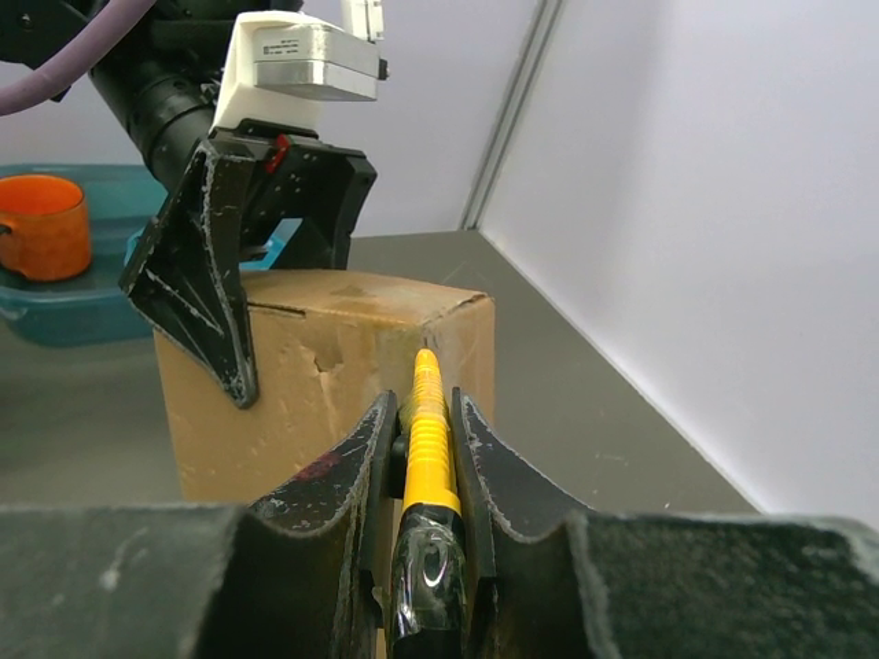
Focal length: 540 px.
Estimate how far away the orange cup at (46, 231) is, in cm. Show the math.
Real size: about 11.6 cm
Edge pixels: (46, 175), (46, 280)
Size in pixels = 280 - 175 = 105 px
Depth = focal length * real size / size in pixels = 540 * 11.6 / 105 = 59.7 cm
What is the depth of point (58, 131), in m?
0.60
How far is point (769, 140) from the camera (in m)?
0.61
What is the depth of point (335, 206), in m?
0.30
